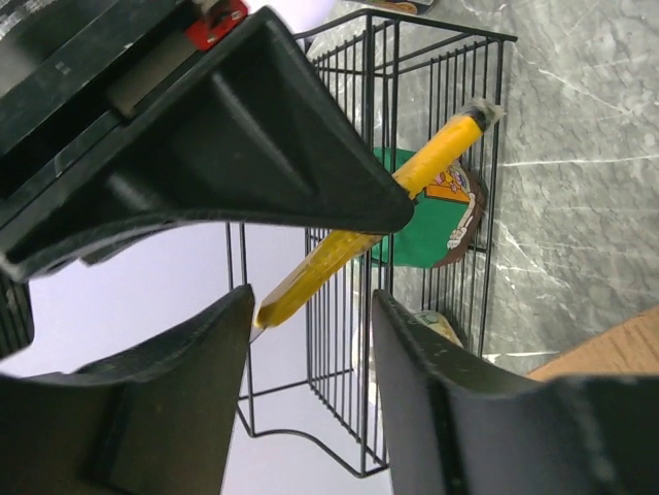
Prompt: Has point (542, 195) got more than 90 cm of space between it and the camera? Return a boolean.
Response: False

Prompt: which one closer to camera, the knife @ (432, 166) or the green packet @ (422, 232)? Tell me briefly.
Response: The knife is closer to the camera.

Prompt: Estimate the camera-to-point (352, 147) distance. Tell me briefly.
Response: 13.2 cm, roughly.

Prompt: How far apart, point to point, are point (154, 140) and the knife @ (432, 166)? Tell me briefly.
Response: Estimated: 9.4 cm.

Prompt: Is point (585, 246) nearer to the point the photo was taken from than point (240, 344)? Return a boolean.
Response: False

